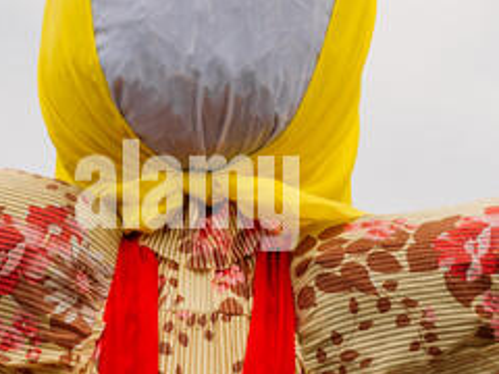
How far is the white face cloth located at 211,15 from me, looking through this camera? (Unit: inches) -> 111.8 in
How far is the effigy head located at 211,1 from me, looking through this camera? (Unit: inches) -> 112.0 in
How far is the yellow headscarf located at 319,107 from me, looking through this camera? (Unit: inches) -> 115.2 in
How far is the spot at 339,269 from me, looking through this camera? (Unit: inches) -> 113.1 in
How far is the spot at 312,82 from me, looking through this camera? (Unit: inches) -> 114.6 in
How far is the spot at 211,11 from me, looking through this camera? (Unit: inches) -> 111.9 in
